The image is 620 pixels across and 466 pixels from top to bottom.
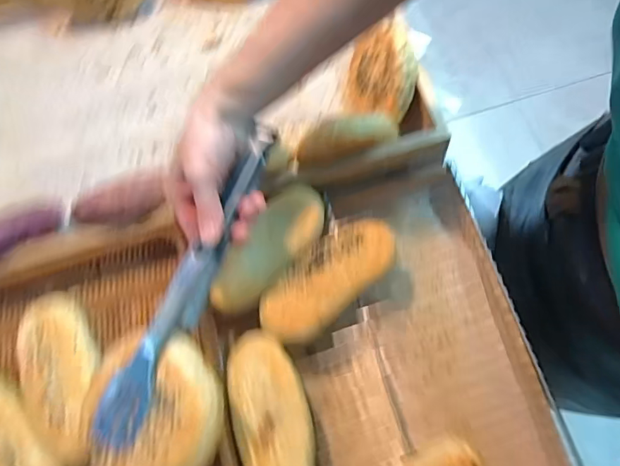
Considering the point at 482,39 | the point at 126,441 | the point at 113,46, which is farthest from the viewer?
the point at 482,39

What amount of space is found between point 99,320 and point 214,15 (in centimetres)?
42.1

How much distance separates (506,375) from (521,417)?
41 millimetres

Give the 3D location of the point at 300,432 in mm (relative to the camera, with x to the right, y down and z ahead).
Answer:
(-5, 179, 453)

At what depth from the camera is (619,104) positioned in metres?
0.247

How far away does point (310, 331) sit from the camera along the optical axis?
47.3 cm

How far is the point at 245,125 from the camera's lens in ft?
1.362

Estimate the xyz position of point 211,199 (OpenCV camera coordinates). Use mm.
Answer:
(-77, -29, 405)

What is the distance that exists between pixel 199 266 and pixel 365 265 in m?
0.155

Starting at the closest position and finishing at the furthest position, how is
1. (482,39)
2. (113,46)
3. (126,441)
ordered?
(126,441)
(113,46)
(482,39)

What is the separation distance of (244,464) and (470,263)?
29.2cm

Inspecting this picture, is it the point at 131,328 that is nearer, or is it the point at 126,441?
the point at 126,441

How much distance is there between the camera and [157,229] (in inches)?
19.62

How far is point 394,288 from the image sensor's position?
496 mm

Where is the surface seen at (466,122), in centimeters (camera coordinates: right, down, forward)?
(50.7, -35.6, 143.8)

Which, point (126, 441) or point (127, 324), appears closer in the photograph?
point (126, 441)

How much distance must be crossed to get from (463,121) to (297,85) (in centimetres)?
116.8

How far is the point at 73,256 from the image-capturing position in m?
0.511

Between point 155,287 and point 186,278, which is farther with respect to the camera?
point 155,287

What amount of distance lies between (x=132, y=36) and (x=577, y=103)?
4.280 feet

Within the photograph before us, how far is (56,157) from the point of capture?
633 millimetres

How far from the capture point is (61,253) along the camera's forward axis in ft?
1.681

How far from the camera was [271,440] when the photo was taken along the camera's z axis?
45.2 cm
